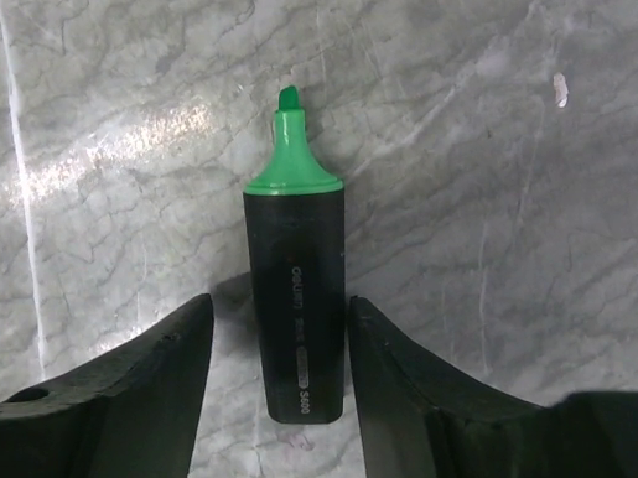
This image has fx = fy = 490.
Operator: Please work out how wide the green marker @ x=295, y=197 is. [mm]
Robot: About 26 mm
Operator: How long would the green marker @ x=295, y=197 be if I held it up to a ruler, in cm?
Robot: About 9.8 cm
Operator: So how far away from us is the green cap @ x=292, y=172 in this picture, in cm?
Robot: About 12.7 cm
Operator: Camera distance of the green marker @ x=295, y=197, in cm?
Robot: About 12.7 cm
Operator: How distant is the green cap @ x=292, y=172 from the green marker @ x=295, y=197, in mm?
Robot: About 7 mm
